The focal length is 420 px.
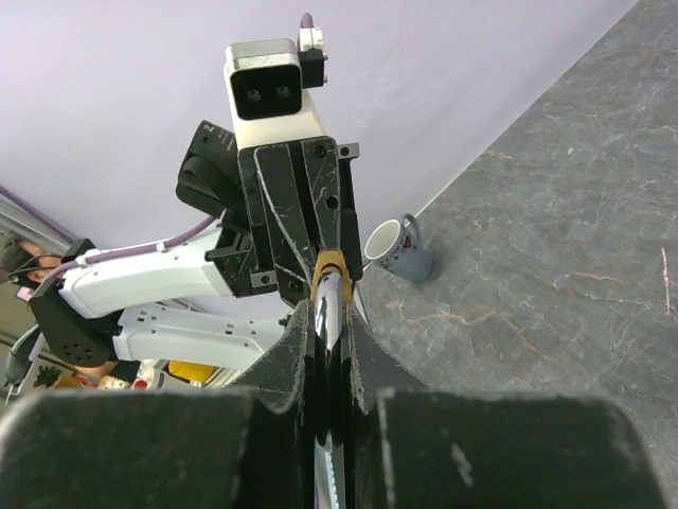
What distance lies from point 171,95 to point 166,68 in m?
0.04

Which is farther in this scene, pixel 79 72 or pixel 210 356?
pixel 79 72

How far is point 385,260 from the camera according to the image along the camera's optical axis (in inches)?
22.76

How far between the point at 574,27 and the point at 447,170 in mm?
301

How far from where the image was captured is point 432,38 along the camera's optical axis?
0.65 meters

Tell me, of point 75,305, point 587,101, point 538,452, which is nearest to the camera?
point 538,452

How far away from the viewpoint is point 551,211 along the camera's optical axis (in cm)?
50.6

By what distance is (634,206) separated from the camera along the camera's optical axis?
1.400 feet

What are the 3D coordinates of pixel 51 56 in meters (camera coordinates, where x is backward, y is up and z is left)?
(-0.589, 0.286, 0.411)

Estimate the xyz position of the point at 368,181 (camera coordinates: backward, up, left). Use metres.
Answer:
(-0.767, 0.136, -0.057)

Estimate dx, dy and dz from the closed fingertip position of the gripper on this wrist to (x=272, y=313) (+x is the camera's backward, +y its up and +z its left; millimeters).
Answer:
(-739, -103, 136)

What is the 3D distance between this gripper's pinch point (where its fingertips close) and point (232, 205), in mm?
227

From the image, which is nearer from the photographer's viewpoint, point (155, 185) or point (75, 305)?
point (75, 305)

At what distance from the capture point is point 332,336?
109mm

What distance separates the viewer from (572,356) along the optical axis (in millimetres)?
391

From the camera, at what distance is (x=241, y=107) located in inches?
10.02

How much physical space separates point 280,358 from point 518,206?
1.753ft

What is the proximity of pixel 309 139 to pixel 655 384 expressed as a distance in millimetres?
334

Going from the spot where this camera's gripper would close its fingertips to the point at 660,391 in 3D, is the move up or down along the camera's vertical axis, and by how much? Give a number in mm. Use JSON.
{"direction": "down", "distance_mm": 87}

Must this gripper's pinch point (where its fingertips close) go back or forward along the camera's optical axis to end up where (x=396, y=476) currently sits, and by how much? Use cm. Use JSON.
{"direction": "back", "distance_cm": 11.7}

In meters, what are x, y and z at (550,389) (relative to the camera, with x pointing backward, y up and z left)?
(-0.390, -0.127, -0.203)

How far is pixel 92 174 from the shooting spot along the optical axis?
2.250 ft

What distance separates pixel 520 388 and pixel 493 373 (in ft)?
0.12

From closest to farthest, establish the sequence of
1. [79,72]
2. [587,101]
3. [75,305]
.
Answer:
[75,305], [587,101], [79,72]

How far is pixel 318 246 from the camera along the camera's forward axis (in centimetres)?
23.7

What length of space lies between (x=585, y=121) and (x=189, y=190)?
51.2 cm

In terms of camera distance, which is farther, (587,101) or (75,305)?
(587,101)
